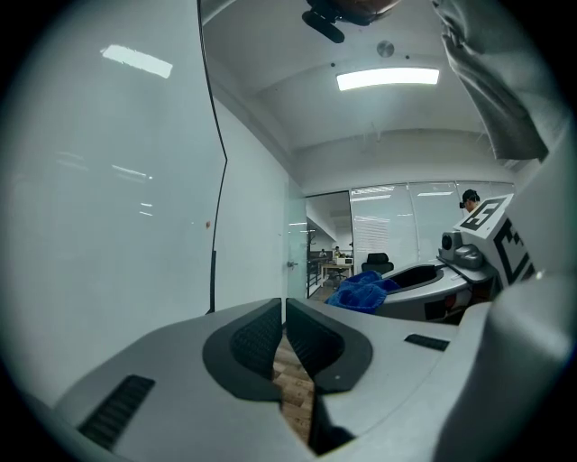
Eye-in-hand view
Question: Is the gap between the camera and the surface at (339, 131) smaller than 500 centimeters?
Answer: Yes

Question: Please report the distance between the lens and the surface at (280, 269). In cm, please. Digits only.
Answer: 171.3

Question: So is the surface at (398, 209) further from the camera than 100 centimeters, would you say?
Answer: Yes

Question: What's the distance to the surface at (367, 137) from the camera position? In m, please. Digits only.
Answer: 2.177

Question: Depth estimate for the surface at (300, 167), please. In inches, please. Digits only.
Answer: 107.9

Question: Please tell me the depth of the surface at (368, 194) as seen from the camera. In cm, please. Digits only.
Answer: 218.3

